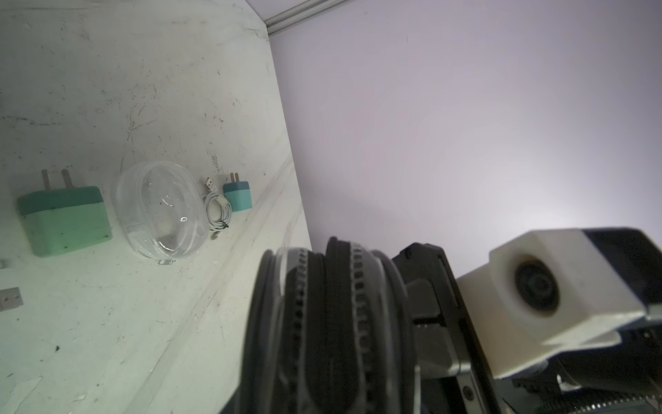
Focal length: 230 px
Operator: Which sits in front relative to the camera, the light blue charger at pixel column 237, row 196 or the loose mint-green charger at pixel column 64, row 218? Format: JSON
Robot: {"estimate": "loose mint-green charger"}
